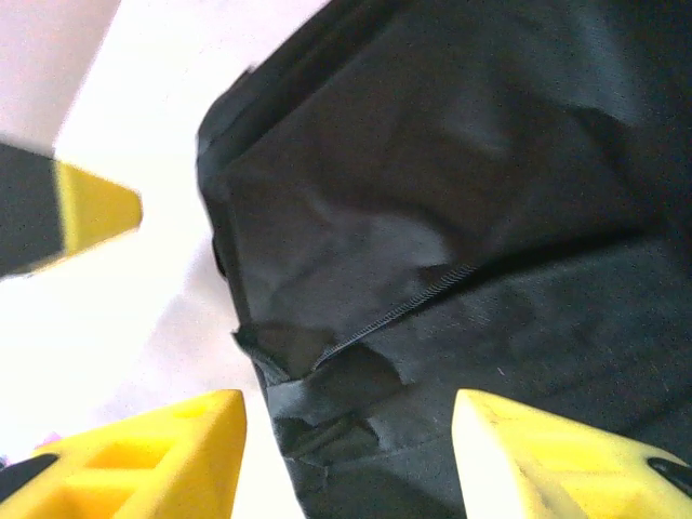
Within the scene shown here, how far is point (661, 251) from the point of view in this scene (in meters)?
0.161

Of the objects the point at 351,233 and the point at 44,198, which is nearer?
the point at 44,198

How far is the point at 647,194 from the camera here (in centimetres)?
16.4

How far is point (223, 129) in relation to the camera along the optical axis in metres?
0.285

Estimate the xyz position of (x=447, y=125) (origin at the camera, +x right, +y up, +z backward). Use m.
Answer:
(0.050, 0.063, -0.201)

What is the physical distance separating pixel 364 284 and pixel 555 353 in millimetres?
90

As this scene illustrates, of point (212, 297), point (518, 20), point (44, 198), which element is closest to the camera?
point (44, 198)

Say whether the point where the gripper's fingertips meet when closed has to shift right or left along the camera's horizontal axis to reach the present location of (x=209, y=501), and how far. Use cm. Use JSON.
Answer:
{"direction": "left", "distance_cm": 2.5}

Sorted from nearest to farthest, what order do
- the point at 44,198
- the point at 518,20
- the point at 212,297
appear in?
the point at 44,198 → the point at 518,20 → the point at 212,297

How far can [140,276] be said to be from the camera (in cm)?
40.9

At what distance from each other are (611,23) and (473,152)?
2.96 inches

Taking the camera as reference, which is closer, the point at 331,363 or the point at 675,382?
the point at 675,382

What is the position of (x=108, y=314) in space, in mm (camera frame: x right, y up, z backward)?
(-232, -56, -417)

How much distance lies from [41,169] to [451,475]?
21.5 centimetres

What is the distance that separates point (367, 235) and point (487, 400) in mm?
131

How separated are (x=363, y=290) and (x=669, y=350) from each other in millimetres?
129

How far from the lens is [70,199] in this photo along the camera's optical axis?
0.510ft

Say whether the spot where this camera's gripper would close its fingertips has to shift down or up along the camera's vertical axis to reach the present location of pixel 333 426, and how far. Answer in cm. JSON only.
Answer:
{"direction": "down", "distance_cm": 5.3}

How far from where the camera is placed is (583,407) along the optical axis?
0.180 metres

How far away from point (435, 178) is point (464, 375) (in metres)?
0.092

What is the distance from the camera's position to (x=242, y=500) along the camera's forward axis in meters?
0.302

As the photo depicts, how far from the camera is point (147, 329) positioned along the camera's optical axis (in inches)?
15.24

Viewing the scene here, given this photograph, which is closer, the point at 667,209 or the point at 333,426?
the point at 667,209

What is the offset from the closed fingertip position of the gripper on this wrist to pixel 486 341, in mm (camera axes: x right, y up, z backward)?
(63, -3, -96)

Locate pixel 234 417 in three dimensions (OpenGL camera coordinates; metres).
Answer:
(-0.022, -0.033, -0.086)

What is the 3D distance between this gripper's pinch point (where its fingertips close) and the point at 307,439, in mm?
142

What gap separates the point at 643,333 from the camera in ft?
0.554
